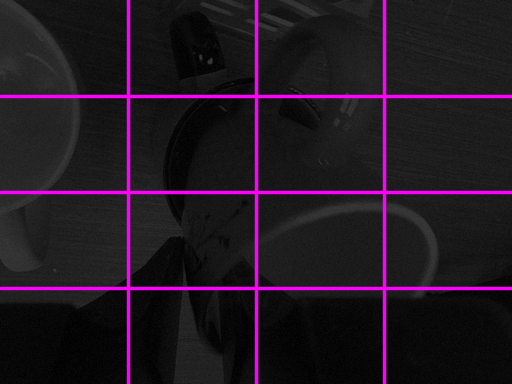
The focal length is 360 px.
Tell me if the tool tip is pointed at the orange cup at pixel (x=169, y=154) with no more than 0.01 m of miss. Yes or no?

no

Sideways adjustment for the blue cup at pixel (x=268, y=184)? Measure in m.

right by 0.021 m

